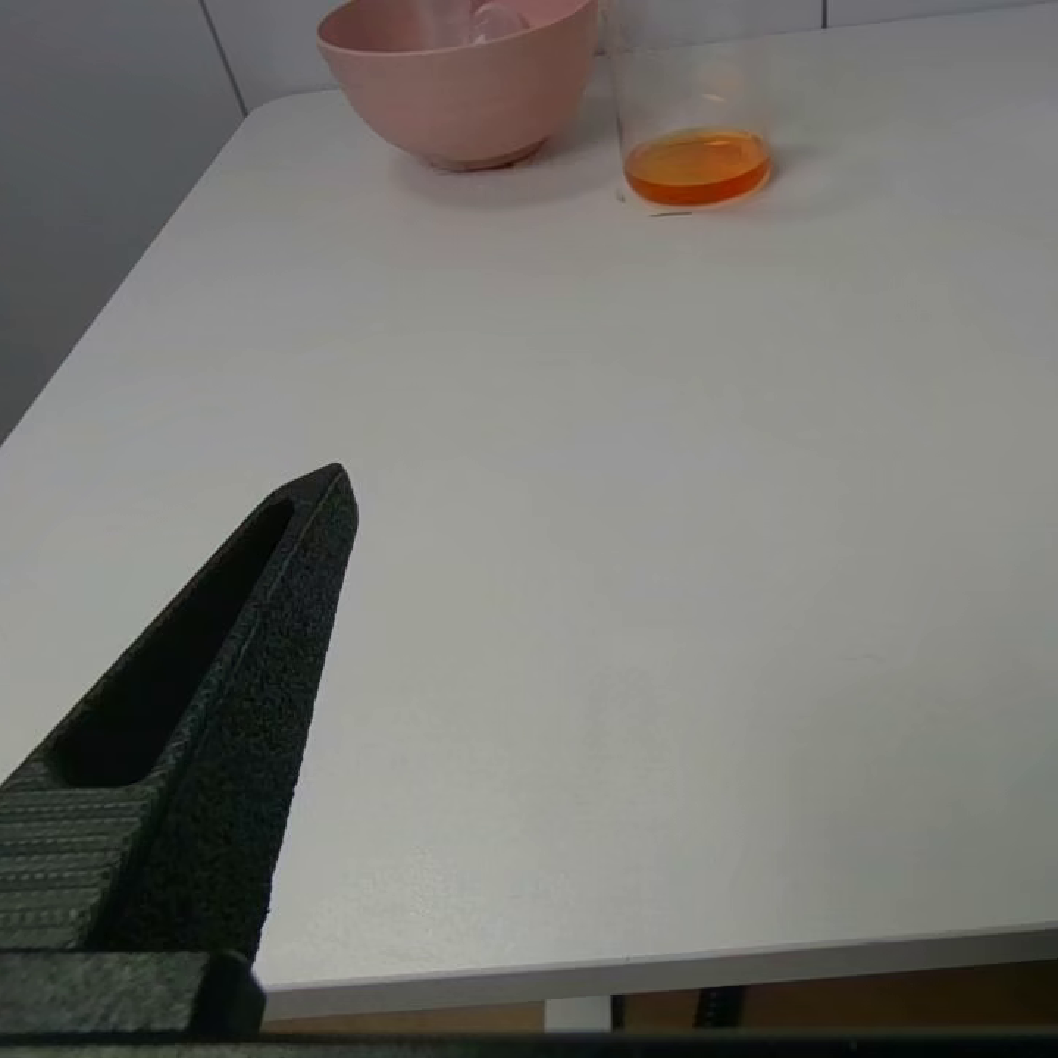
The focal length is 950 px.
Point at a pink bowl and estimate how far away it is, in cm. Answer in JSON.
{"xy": [469, 105], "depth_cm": 46.5}
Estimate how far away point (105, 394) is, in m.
0.397
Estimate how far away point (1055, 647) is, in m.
0.256
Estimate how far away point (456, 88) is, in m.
0.456
